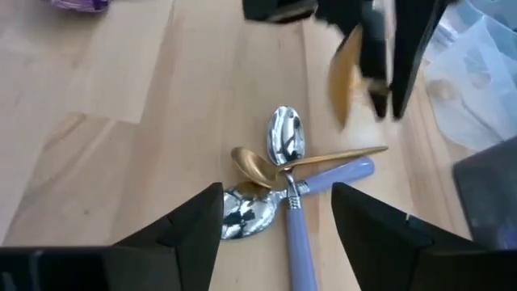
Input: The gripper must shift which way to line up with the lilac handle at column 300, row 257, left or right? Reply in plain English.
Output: From the hand's current position, the lilac handle at column 300, row 257 is to the right.
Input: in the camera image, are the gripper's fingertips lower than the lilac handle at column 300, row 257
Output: No.
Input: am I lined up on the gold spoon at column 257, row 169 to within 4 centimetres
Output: Yes.
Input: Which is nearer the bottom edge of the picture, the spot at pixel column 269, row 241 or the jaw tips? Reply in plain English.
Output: The spot at pixel column 269, row 241 is nearer the bottom of the picture than the jaw tips.
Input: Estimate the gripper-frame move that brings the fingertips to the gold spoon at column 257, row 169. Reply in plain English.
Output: Measured from the fingertips in the gripper's own frame, the gold spoon at column 257, row 169 lies 1.0 centimetres left, 2.4 centimetres down and 7.3 centimetres forward.
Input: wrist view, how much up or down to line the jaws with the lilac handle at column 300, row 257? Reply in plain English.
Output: In the end effector frame, the vertical misalignment between the approach axis and the lilac handle at column 300, row 257 is 7.6 centimetres down.
